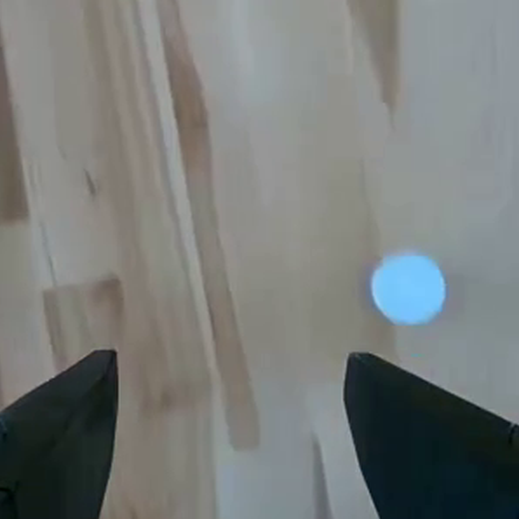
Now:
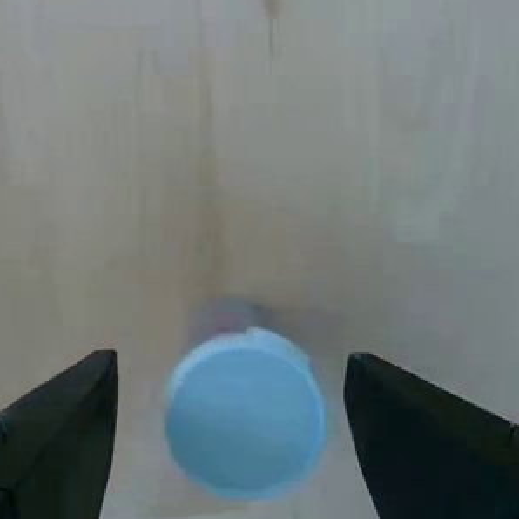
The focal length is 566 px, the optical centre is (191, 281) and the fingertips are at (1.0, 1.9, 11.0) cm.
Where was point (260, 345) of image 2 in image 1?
[416, 267]
